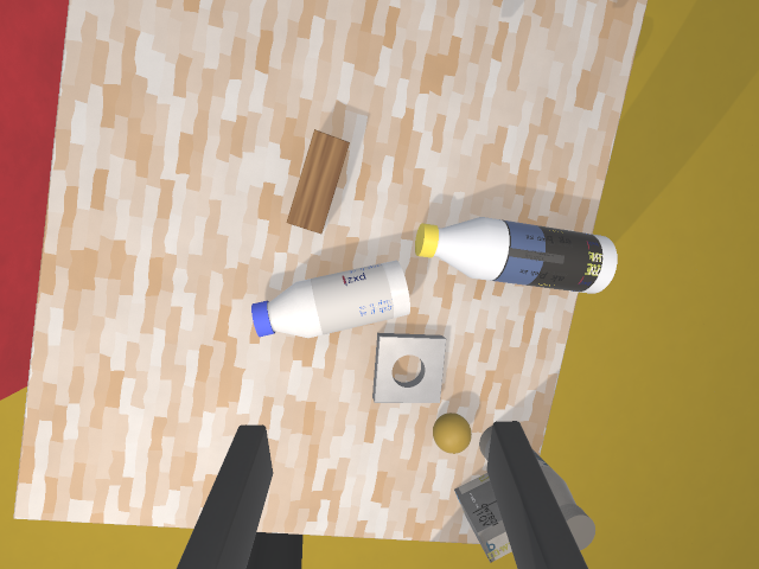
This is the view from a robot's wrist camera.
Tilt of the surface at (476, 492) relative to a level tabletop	90°
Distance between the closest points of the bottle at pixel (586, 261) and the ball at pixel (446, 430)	138 millimeters
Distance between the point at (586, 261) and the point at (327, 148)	248 millimeters
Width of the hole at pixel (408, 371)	33 millimeters
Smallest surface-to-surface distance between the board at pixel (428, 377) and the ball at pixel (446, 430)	13 millimeters
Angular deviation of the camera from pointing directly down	12°
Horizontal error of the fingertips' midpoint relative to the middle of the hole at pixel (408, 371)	100 millimeters
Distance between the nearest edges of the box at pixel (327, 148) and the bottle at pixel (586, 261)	82 millimeters
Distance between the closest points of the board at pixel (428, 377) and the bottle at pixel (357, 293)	19 millimeters
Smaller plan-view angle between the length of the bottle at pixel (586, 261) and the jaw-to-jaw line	9°
